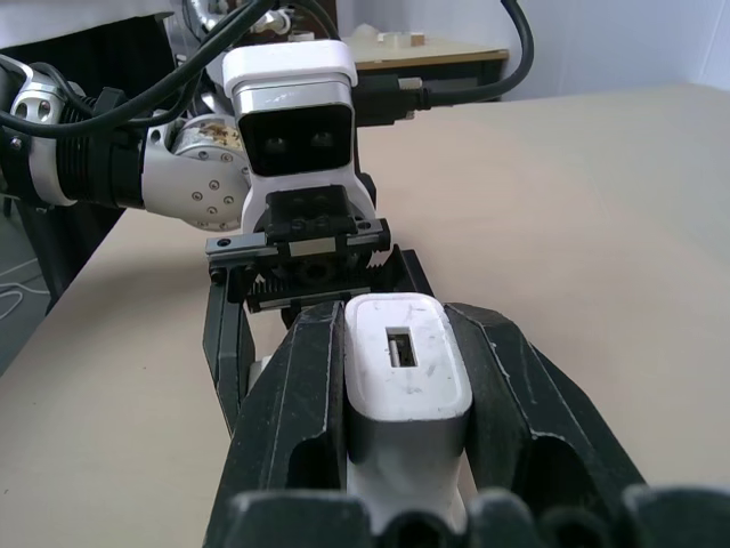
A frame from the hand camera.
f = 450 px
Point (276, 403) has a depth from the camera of 2.5 inches.
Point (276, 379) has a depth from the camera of 2.7 inches.
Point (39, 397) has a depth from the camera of 8.4 inches.
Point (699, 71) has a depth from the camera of 26.9 inches.
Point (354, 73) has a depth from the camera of 6.4 inches.
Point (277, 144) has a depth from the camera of 6.6 inches.
